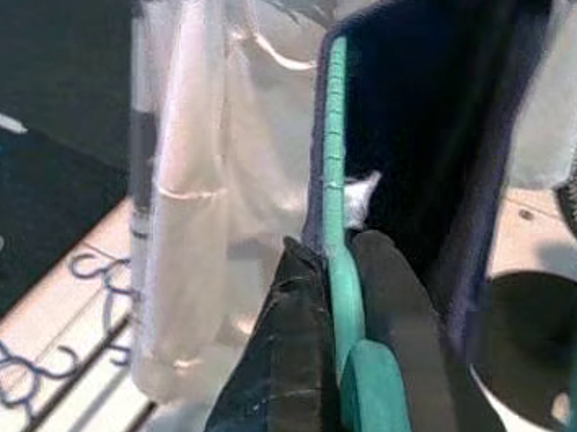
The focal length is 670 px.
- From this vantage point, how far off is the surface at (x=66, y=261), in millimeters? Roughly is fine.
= 1018
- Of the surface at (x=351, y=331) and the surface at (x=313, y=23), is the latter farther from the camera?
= yes
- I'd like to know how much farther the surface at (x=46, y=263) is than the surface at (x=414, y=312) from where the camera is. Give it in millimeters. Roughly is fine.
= 932
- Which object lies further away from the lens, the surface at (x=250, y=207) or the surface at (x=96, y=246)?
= surface at (x=96, y=246)
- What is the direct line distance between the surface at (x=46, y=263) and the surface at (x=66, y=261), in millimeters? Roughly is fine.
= 29
